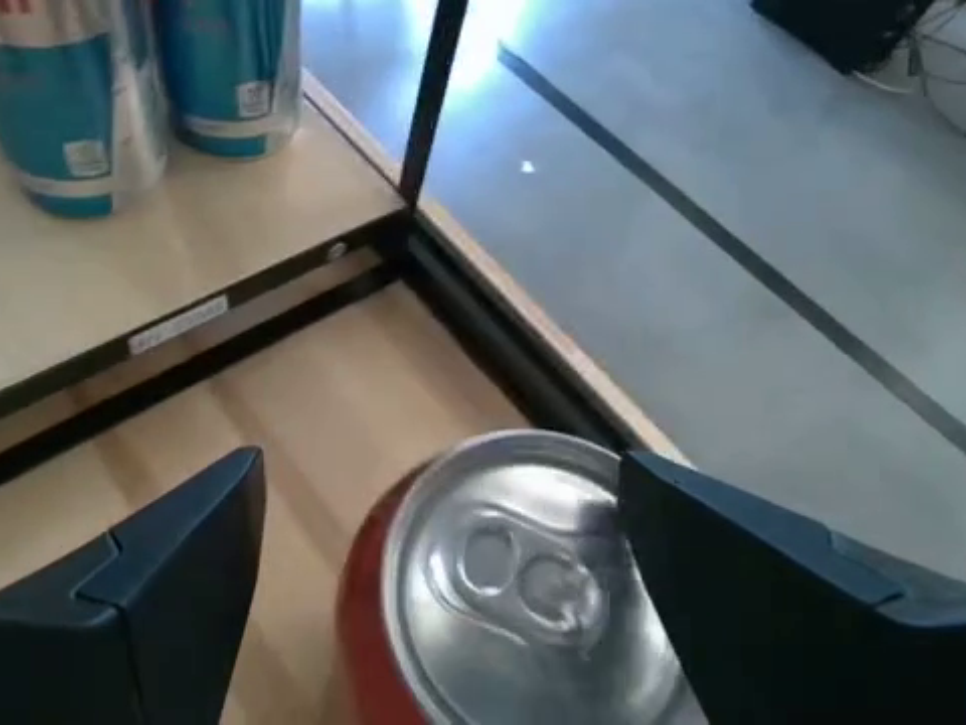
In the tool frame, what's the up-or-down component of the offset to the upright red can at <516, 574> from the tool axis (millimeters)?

A correction of 18 mm down.

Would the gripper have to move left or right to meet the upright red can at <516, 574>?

The upright red can at <516, 574>? right.

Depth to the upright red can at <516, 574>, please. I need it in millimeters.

About 114 mm.

